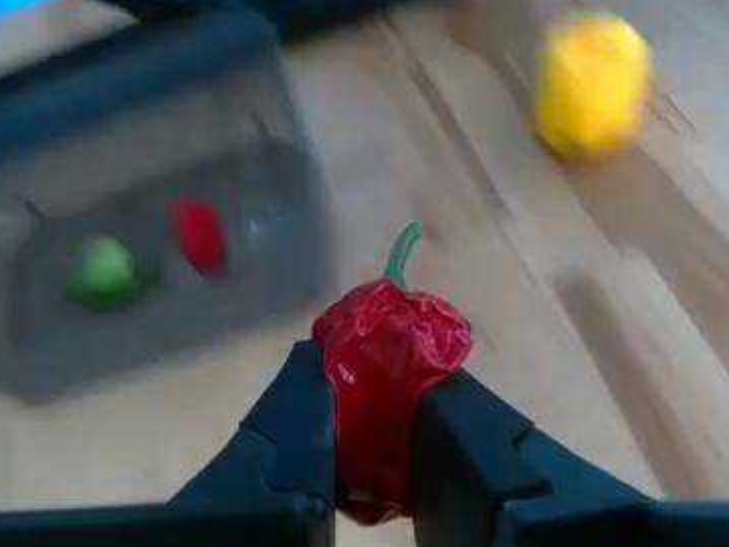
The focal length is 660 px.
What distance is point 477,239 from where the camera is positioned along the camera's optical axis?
0.318 meters

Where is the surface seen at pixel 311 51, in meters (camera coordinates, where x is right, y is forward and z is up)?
(-0.034, 0.418, 0.143)

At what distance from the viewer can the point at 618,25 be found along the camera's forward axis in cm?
31.2

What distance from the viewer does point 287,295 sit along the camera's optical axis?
321 millimetres

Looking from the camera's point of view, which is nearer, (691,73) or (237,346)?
(237,346)

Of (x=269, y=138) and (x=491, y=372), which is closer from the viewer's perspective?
(x=491, y=372)

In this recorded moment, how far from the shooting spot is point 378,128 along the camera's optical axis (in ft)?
1.212

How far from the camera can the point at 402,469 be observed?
91mm

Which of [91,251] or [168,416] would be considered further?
[91,251]

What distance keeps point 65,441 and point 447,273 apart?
7.72 inches

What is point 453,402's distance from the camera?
0.083 meters

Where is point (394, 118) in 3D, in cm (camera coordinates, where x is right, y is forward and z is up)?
(1.6, 37.2, 8.8)

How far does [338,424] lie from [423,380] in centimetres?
1.8

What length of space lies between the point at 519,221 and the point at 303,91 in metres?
0.162

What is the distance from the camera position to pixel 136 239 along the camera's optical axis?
36.0cm

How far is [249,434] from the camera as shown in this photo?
2.82 inches

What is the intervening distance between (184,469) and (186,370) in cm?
4.8
